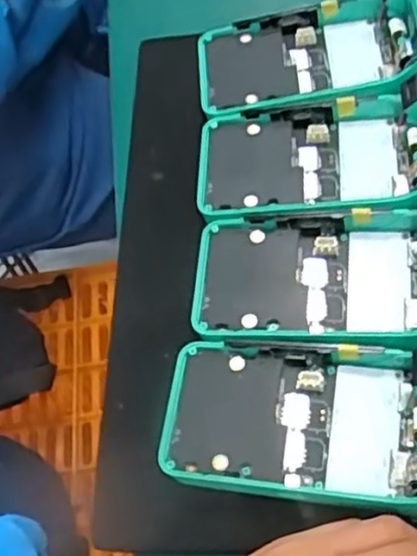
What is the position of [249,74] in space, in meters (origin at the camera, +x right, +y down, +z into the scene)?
(0.027, -0.129, 0.459)

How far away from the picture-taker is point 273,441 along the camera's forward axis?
0.327 m

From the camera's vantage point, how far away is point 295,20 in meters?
0.465

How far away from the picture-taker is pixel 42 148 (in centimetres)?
70.4

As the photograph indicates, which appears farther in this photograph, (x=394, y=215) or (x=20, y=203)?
(x=20, y=203)

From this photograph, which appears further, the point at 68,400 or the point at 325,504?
the point at 68,400

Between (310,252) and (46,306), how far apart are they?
469mm

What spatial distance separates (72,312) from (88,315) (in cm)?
2.1

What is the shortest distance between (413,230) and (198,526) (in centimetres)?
19.6

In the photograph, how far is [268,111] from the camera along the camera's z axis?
0.431 metres

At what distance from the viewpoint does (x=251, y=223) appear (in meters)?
0.392

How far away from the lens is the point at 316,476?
319mm

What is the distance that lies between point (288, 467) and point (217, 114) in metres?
0.227

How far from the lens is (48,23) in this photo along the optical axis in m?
0.715

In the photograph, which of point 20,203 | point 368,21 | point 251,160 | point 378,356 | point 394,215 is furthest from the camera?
point 20,203

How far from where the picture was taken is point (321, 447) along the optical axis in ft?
1.066

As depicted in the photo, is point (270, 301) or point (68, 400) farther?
point (68, 400)

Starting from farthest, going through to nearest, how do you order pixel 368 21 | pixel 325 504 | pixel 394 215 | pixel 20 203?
pixel 20 203, pixel 368 21, pixel 394 215, pixel 325 504

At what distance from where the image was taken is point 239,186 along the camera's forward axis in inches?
16.14

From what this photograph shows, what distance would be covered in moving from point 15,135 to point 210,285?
40.2 centimetres

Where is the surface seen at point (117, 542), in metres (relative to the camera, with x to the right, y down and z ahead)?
(-0.045, 0.132, 0.329)

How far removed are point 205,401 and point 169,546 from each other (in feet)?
0.243

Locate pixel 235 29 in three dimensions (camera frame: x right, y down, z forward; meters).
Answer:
(0.018, -0.163, 0.476)
